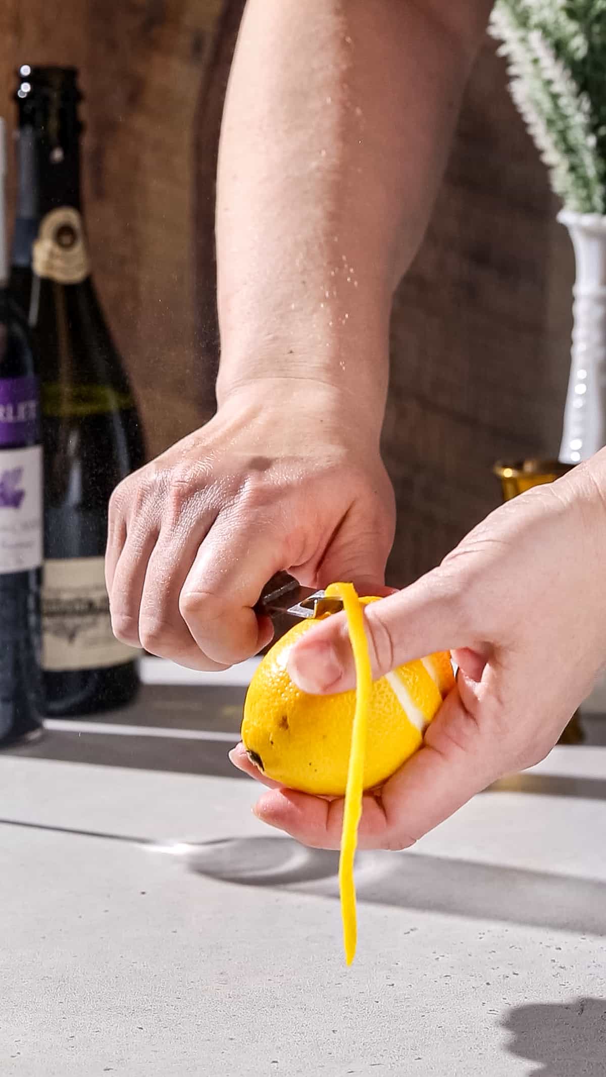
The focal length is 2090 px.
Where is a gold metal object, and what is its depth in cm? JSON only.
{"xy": [512, 488], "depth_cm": 100.6}
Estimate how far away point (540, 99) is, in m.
1.04
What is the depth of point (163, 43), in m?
1.28
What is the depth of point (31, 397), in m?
0.99
